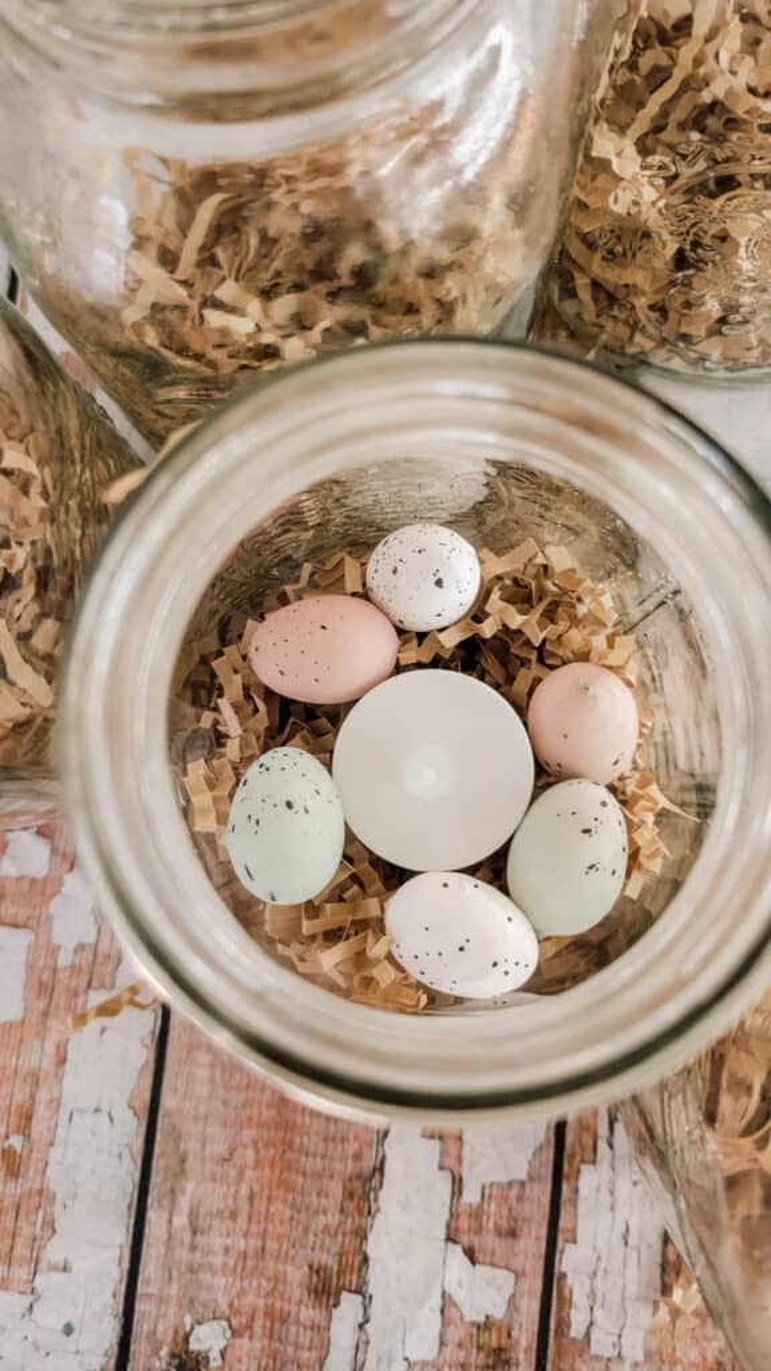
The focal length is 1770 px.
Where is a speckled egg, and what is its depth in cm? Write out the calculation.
Location: (568, 858)
Opposite edges: (549, 936), (588, 781)
Size in the image = sqrt((588 - 549)**2 + (936 - 781)**2) = 160 px
Real size ~ 2.9 cm
Depth = focal length * real size / size in the image = 1770 * 2.9 / 160 = 32.1 cm
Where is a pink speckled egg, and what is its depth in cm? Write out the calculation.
Location: (324, 648)
Opposite edges: (249, 658), (398, 641)
Size in the image = sqrt((398 - 249)**2 + (658 - 641)**2) = 150 px
Real size ~ 2.9 cm
Depth = focal length * real size / size in the image = 1770 * 2.9 / 150 = 34.2 cm
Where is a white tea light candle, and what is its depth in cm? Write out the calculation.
Location: (433, 771)
Opposite edges: (394, 676), (471, 864)
Size in the image = sqrt((471 - 394)**2 + (864 - 676)**2) = 203 px
Real size ~ 3.8 cm
Depth = focal length * real size / size in the image = 1770 * 3.8 / 203 = 33.1 cm
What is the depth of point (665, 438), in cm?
30.0
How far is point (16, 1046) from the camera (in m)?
0.438
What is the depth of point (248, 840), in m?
0.315
